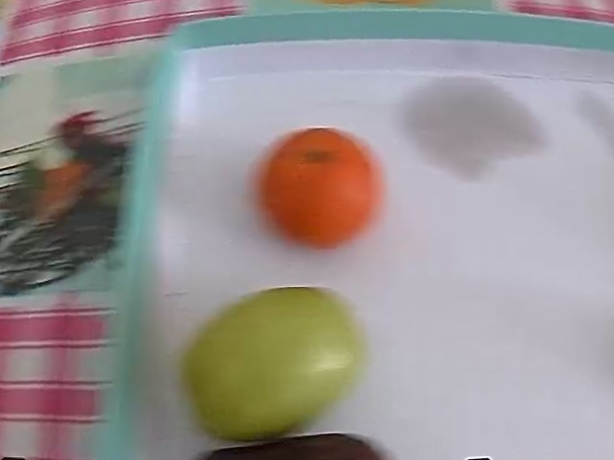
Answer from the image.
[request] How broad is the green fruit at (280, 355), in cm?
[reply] 4.8 centimeters.
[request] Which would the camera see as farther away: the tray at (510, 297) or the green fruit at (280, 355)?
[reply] The tray.
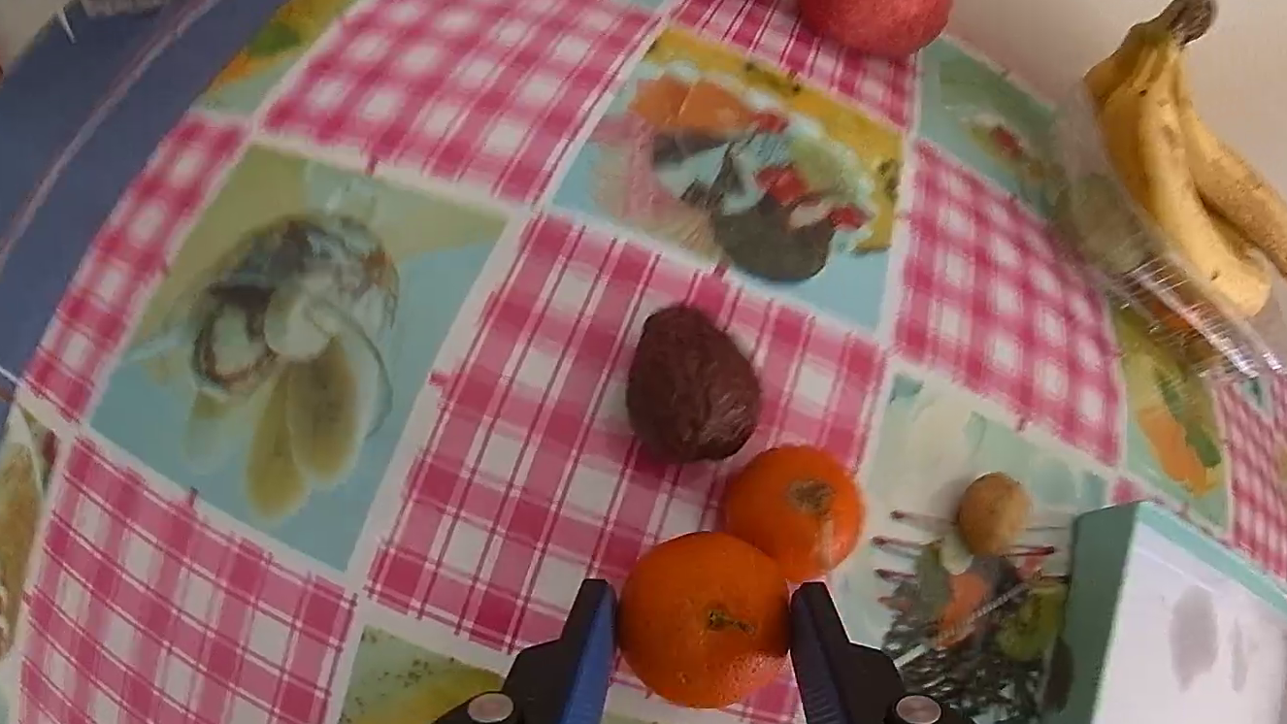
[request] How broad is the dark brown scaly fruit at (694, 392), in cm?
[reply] 3.3 centimeters.
